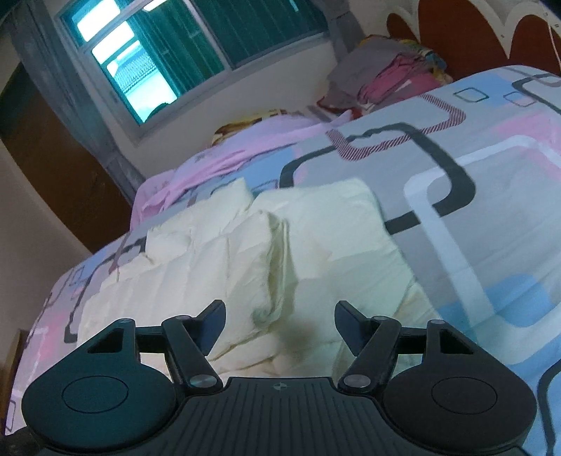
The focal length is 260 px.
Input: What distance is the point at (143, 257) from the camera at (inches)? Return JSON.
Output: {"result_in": 16.4}
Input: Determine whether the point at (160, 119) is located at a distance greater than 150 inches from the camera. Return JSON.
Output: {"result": false}
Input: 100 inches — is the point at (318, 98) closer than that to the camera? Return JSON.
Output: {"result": true}
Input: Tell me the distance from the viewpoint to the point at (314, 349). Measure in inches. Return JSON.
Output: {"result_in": 7.4}
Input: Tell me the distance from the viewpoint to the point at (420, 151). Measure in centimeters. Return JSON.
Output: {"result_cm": 31.4}
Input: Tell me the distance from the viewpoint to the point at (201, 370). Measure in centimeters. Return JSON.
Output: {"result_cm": 6.0}
